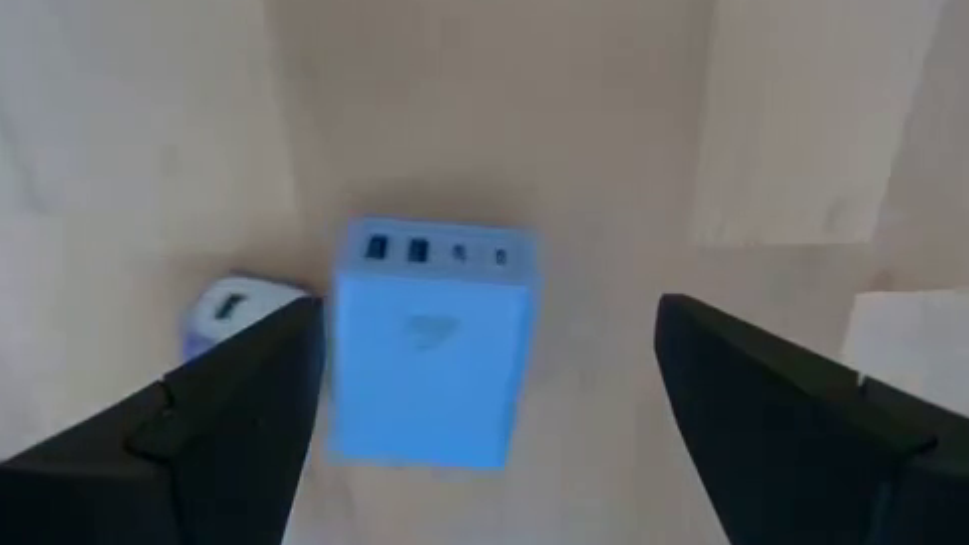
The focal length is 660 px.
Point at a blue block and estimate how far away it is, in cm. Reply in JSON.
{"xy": [437, 280], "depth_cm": 13.5}
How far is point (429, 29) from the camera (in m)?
0.139
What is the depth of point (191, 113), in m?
0.148
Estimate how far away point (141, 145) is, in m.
0.152
